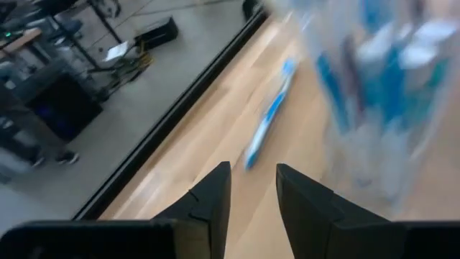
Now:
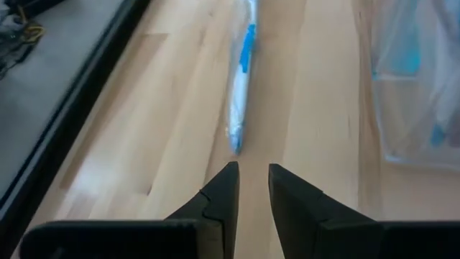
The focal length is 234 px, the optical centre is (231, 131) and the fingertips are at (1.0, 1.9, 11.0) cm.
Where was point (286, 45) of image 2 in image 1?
[299, 112]
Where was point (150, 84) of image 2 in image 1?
[210, 120]
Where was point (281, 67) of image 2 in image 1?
[291, 124]
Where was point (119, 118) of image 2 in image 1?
[187, 137]
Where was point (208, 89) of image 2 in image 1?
[243, 129]
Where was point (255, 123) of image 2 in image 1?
[265, 153]
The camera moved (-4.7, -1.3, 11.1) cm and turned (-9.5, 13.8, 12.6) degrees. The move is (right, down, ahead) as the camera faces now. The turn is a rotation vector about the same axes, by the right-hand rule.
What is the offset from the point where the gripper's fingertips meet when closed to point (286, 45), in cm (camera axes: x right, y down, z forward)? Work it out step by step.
Same point in image 1: (299, 112)
Lens distortion: small
Corrected for the turn = (299, 112) rotated by (9.5, -13.8, -12.6) degrees = (232, 65)
Shift in x = 232 - 286 = -54 px
Pixels from centre = 232 - 231 = 1 px
Depth = (focal length × move right - pixels from centre × move ahead) / shift = (234 × (-4.7) - 1 × 11.1) / (-54) = (-1099.8 - 11.1) / (-54) = -1110.9 / (-54) = 20.6 cm
Right of the camera = (x - centre x) × depth / focal length = (286 - 231) × 20.6 / 234 = 4.8 cm
Down from the camera = (y - centre y) × depth / focal length = (45 - 131) × 20.6 / 234 = -7.6 cm
Offset = (right, down, depth) - fingertips = (4.8, -7.6, 20.6) - (1.0, 1.9, 11.0) = (3.8, -9.5, 9.6) cm
Between the fingers? no
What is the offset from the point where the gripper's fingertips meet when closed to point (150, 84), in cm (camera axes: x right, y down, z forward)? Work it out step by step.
Same point in image 1: (210, 120)
Lens distortion: small
Corrected for the turn = (210, 120) rotated by (9.5, -13.8, -12.6) degrees = (143, 91)
Shift in x = 143 - 150 = -7 px, too small to triangulate
Estimated depth ≈ 23.4 cm
Right of the camera = (x - centre x) × depth / focal length = (150 - 231) × 23.4 / 234 = -8.1 cm
Down from the camera = (y - centre y) × depth / focal length = (84 - 131) × 23.4 / 234 = -4.7 cm
Offset = (right, down, depth) - fingertips = (-8.1, -4.7, 23.4) - (1.0, 1.9, 11.0) = (-9.1, -6.6, 12.4) cm
Between the fingers? no
